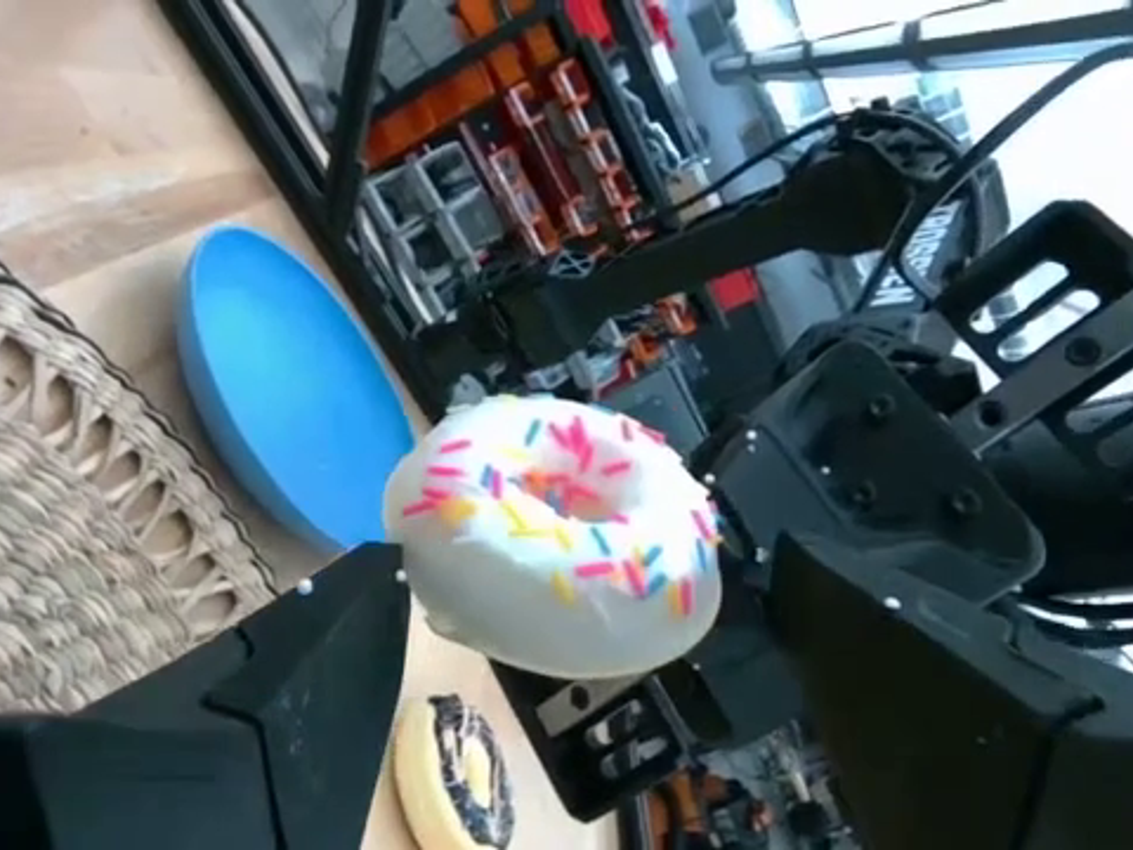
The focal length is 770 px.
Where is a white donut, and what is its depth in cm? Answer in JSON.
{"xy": [560, 563], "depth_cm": 10.1}
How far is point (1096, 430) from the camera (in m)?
0.16
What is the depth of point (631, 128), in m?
2.03
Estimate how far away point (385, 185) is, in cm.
224.1
